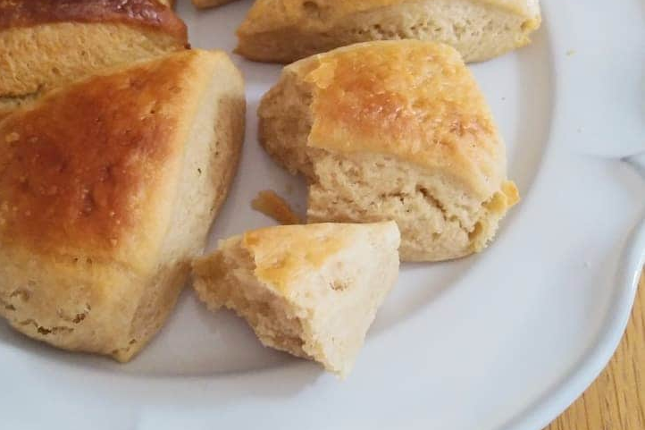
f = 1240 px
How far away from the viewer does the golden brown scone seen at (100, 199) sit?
Around 30.2 cm.
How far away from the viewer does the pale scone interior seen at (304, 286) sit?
Around 29.1 cm.
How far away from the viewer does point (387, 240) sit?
Around 31.0 cm.
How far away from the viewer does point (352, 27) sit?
Around 35.7 cm.
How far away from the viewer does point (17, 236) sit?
Around 30.2 cm.
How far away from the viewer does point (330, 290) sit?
Around 29.6 cm.
